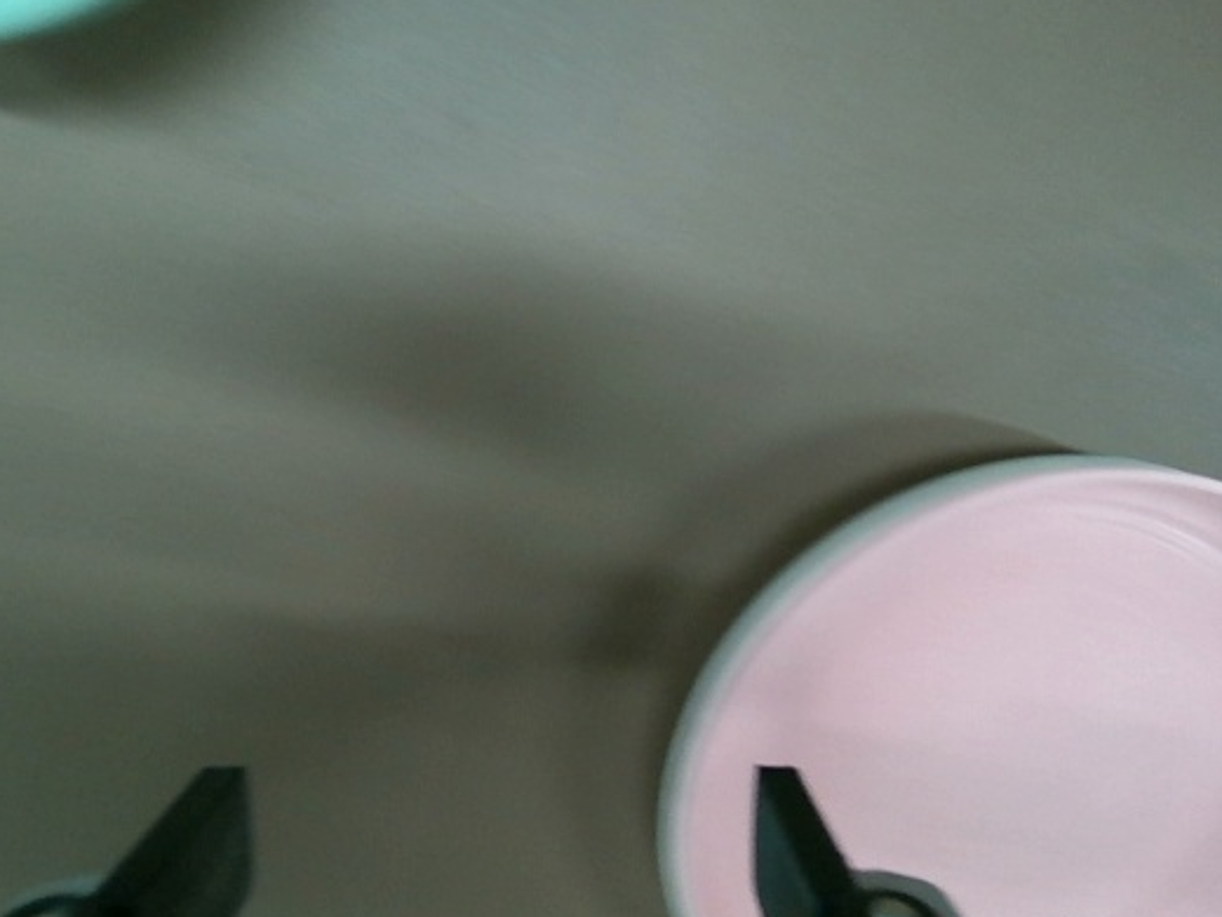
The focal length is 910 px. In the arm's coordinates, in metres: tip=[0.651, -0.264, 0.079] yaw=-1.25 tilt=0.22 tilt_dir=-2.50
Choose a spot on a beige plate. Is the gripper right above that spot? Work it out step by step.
Beige plate: pixel (713, 697)
Where the gripper would land: (498, 588)
Gap right in the image: about 0.053 m
Gap up in the image: about -0.019 m
Image right, in the arm's axes = (cos(yaw), sin(yaw)) = (cos(-1.25), sin(-1.25)) = (0.315, -0.949)
Image up, in the arm's axes = (-sin(yaw), cos(yaw)) = (0.949, 0.315)
Move = gap right * image right + gap up * image up = 0.053 * (0.315, -0.949) + (-0.019) * (0.949, 0.315) = (-0.001, -0.056) m
New position = tip + move = (0.651, -0.264) + (-0.001, -0.056) = (0.650, -0.320) m
Length of the move = sqrt((-0.001)^2 + (-0.056)^2) = 0.056 m
Lined up (within 0.02 m)? 0.056 >= 0.02, so no
